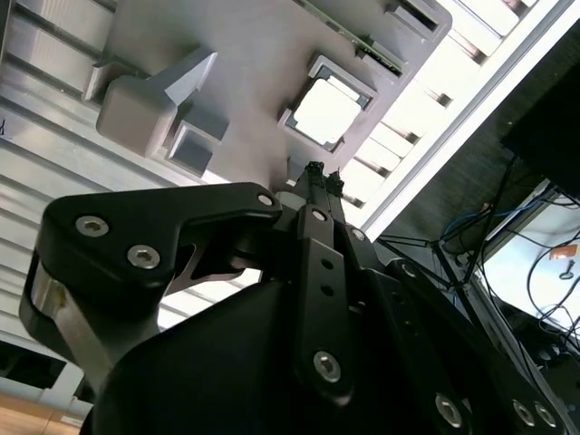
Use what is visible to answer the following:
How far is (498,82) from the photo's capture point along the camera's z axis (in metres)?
0.29

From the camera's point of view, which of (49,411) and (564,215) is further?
(564,215)

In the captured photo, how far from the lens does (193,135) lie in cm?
31.2

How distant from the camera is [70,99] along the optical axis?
0.30 meters

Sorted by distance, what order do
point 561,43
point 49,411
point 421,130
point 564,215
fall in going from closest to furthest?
point 421,130, point 49,411, point 561,43, point 564,215

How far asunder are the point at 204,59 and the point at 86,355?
0.752ft

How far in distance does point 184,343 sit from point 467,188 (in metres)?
1.41

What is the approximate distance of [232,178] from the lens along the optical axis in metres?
0.34

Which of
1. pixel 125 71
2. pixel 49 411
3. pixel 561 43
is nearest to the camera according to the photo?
pixel 125 71

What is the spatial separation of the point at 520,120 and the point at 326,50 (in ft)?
3.76

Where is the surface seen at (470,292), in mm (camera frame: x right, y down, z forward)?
(549, 230, 1076)

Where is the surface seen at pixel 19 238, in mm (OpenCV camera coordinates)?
(-290, 25, 384)

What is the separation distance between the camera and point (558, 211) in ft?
3.82

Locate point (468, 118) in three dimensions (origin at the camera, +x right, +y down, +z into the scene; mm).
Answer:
(156, -84, 309)

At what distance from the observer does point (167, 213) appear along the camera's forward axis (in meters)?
0.09

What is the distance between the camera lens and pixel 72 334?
72mm

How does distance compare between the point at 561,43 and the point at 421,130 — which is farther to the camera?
the point at 561,43

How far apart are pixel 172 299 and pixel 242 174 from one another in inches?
7.70

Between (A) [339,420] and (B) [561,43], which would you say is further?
(B) [561,43]

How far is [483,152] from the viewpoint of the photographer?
1217 millimetres

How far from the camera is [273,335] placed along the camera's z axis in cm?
7.4

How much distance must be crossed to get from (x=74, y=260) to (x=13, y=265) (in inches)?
17.11

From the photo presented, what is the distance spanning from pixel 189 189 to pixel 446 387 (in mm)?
78
